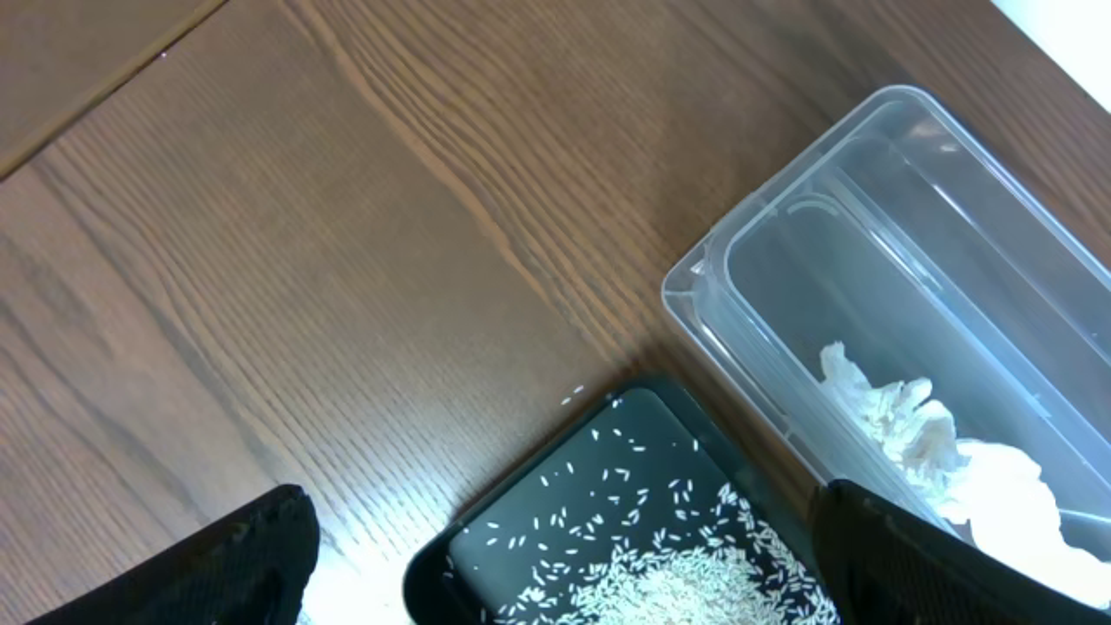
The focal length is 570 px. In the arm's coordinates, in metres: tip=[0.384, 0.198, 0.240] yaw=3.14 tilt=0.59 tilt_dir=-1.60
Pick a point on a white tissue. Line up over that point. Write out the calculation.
White tissue: at (978, 478)
Spot straight below the gripper: (548, 422)
Gap right in the picture ≈ 0.229 m
Gap up in the picture ≈ -0.026 m
Picture right, in the arm's axes = (cos(yaw), sin(yaw)) = (cos(3.14), sin(3.14)) = (-1.000, 0.002)
Picture up, in the arm's axes = (-sin(yaw), cos(yaw)) = (-0.002, -1.000)
Move = gap right × picture right + gap up × picture up = 0.229 × (-1.000, 0.002) + (-0.026) × (-0.002, -1.000) = (-0.229, 0.026) m
Goal = tip + move = (0.384, 0.198) + (-0.229, 0.026) = (0.155, 0.224) m
Length of the move = √((-0.229)² + 0.026²) = 0.230 m
Lined up to begin with (within 0.02 m)? 0.230 ≥ 0.02, so no
